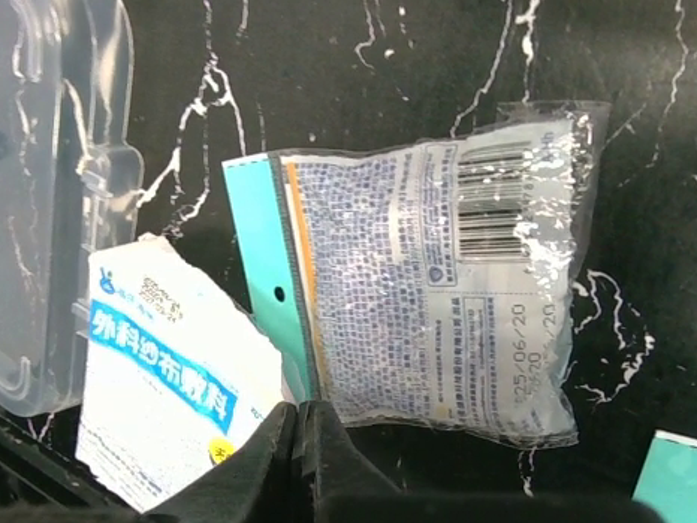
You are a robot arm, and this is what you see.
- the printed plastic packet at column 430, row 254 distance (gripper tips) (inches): 2.0
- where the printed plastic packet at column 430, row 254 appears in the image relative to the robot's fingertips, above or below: above
